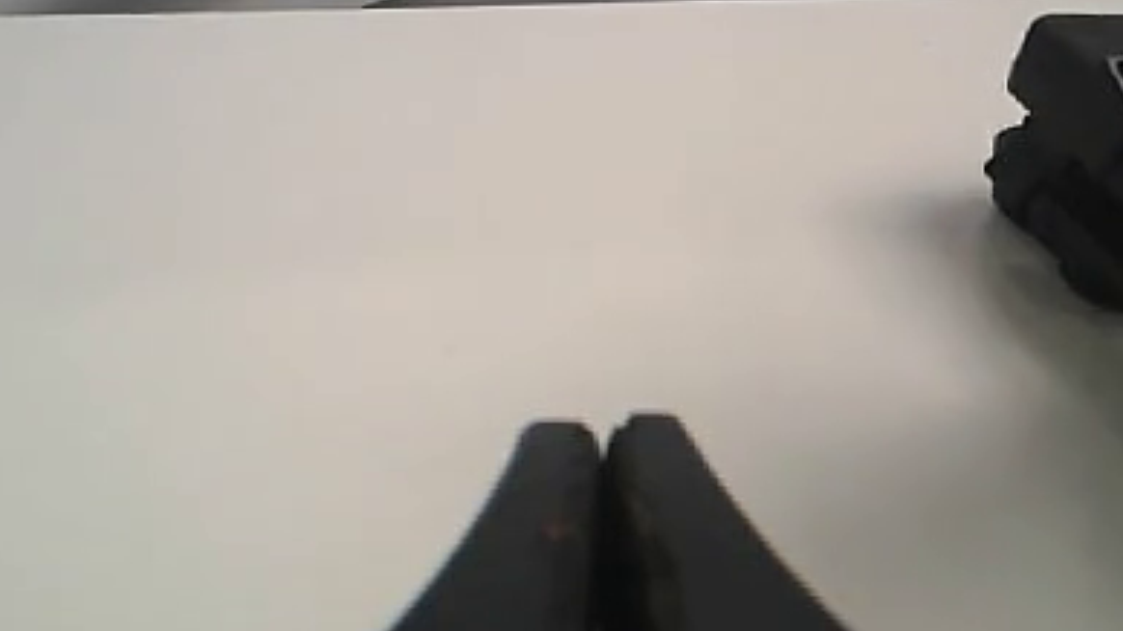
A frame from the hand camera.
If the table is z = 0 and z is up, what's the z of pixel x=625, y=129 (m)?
about 0.000 metres

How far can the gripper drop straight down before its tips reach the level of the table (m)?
about 0.187 metres

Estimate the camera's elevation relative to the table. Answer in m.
about 0.277 metres

